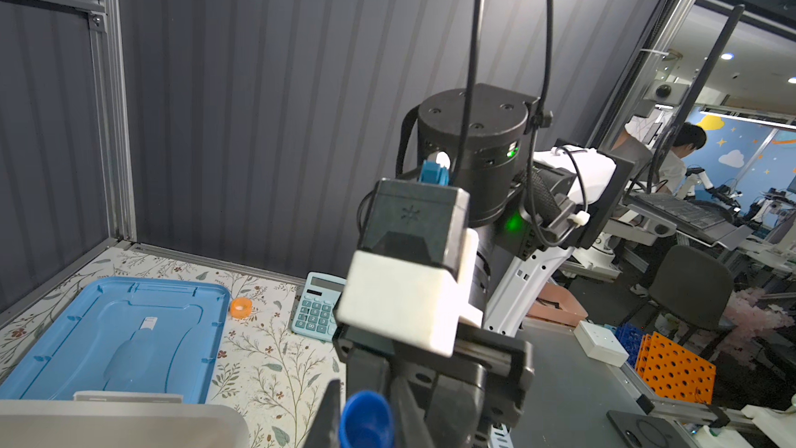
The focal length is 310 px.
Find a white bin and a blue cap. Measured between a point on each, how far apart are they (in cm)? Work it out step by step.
White bin: pixel (102, 444), depth ≈ 27.4 cm
Blue cap: pixel (366, 419), depth ≈ 7.6 cm
Difference across the image ≈ 27.3 cm
Depth difference = 27.4 − 7.6 = 19.8 cm
Straight-line distance = √(difference across the image² + depth difference²) = √(27.3² + 19.8²) = 33.7 cm
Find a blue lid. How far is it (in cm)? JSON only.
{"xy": [135, 334], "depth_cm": 51.6}
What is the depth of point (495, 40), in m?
0.600
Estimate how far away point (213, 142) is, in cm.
67.7
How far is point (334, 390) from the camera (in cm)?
8.8
